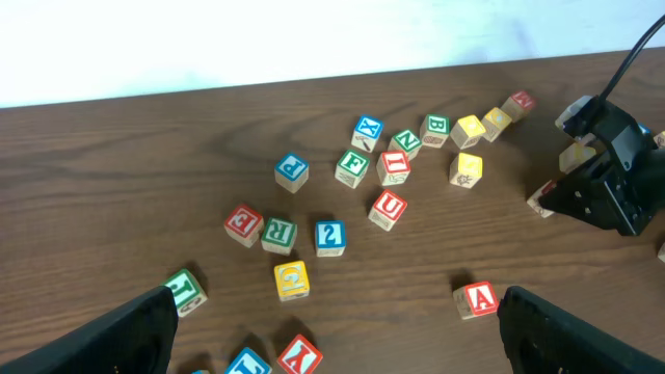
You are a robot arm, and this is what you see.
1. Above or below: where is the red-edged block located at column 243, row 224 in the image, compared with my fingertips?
The red-edged block located at column 243, row 224 appears above the fingertips in the image.
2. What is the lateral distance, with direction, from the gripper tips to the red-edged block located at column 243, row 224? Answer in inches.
The lateral move that lines the hand up with the red-edged block located at column 243, row 224 is 3.7 in left.
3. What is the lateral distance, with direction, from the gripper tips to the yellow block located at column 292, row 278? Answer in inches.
The lateral move that lines the hand up with the yellow block located at column 292, row 278 is 1.6 in left.
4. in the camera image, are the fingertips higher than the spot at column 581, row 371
Yes.
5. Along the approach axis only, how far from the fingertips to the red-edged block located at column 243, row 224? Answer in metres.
The approach-axis offset between the TCP and the red-edged block located at column 243, row 224 is 0.226 m.
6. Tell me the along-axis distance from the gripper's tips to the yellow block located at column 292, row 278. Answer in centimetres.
The approach-axis offset between the TCP and the yellow block located at column 292, row 278 is 18.5 cm.
